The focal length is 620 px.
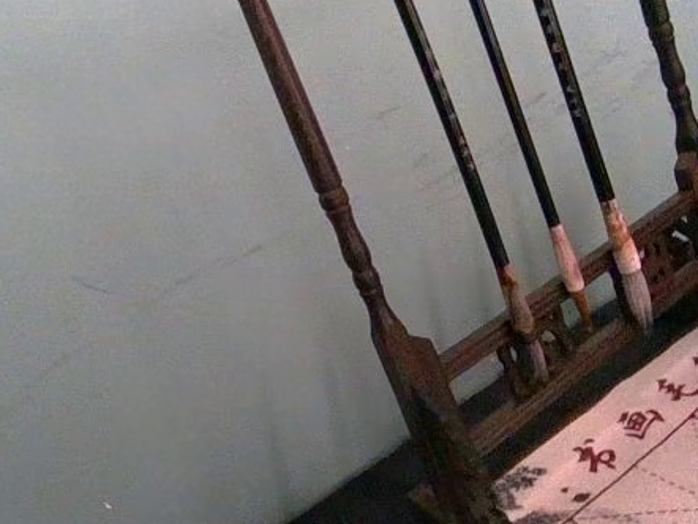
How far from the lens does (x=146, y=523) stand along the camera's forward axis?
0.363m

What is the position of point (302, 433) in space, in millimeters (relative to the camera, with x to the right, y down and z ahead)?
(-29, 107, 393)

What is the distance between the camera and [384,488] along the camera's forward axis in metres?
0.336

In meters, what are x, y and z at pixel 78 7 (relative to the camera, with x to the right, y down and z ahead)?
(-0.139, -0.131, 0.305)

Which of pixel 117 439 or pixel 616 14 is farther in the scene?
pixel 616 14

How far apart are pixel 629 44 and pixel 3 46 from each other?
1.386ft

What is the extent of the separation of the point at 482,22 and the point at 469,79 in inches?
5.76

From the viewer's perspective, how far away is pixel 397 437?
1.375 feet

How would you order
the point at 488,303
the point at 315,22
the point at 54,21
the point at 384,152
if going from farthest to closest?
the point at 488,303 > the point at 384,152 > the point at 315,22 > the point at 54,21

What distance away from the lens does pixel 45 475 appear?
339 millimetres

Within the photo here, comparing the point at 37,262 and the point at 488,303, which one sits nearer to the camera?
the point at 37,262

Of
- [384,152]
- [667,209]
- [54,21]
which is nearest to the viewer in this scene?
[54,21]

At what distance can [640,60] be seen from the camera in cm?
47.4

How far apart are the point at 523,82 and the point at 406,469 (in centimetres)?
27.1

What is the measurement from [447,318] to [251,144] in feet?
0.603

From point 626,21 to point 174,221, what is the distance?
36.2 centimetres

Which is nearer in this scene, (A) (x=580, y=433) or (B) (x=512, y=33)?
(A) (x=580, y=433)

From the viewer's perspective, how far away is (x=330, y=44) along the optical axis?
1.219ft

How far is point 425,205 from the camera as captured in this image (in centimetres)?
41.8

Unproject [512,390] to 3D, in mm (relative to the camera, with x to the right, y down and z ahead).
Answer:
(74, 59, 291)

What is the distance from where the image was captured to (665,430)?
278 millimetres

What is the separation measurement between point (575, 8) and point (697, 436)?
30.8 centimetres

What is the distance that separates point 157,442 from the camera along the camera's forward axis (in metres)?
0.358
